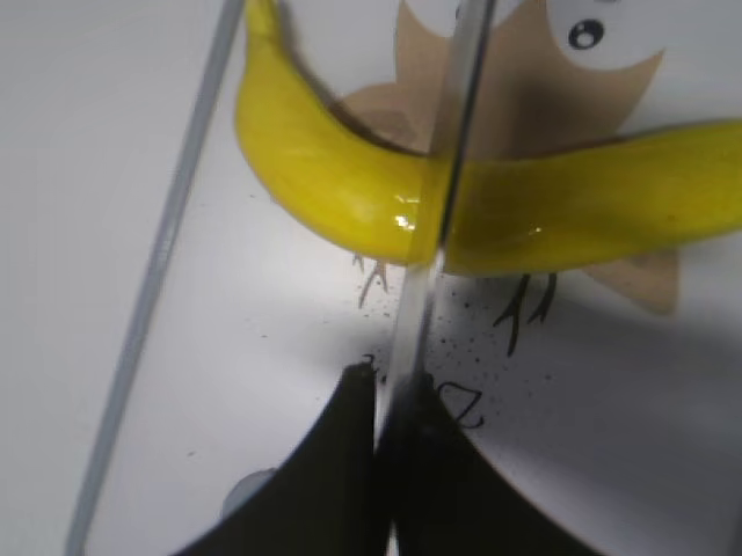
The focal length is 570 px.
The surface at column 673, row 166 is 3.3 cm above the table.
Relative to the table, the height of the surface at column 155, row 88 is 0.0 cm.
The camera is 19.6 cm above the table.
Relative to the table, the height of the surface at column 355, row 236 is 3.0 cm.
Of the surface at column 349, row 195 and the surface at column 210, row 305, the surface at column 349, row 195 is higher.
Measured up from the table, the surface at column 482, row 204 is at 3.7 cm.
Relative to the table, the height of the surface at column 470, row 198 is 3.6 cm.
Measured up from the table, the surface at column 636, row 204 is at 3.5 cm.
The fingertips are 7.7 cm off the table.
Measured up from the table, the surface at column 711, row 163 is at 3.1 cm.
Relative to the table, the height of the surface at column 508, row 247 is 3.4 cm.
